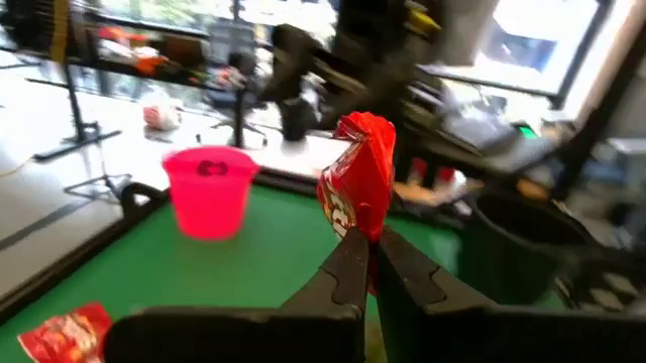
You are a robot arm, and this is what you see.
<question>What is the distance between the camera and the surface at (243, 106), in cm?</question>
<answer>Depth: 223.6 cm.</answer>
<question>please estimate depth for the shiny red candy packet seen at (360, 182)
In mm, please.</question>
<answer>Maybe 110 mm.</answer>
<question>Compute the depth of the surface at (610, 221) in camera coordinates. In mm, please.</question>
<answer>About 2517 mm.</answer>
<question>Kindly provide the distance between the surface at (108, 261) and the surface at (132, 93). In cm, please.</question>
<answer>Roughly 363.5 cm.</answer>
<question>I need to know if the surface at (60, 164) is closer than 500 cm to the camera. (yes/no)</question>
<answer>yes</answer>
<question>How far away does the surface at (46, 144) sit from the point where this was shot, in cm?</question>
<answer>Roughly 247.7 cm from the viewpoint.</answer>
